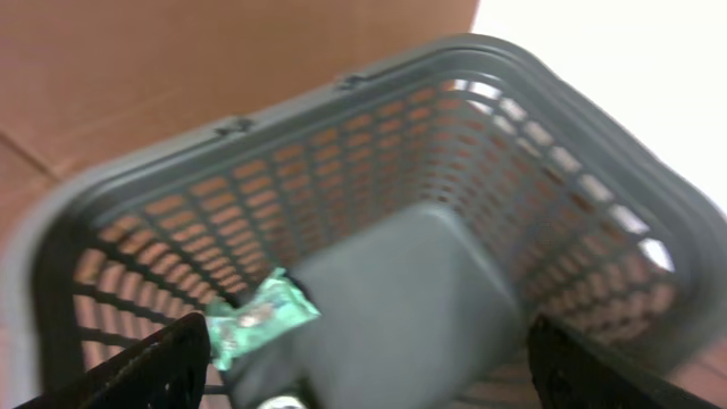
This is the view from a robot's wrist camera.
**Q: lateral offset of the grey basket seen at (x=460, y=206) from the end effector's fingertips. Use mm.**
Right by 128 mm

**Could you work out how far sideways the hand needs to shift to line up with the green packet seen at (x=278, y=310), in mm?**
Left by 101 mm

**how far do the fingers have to go forward to get to the grey basket seen at (x=460, y=206)
Use mm.**
380 mm

**Report the distance the green packet seen at (x=278, y=310) lies ahead of the fingertips along the gripper's heading. Use mm.**
259 mm

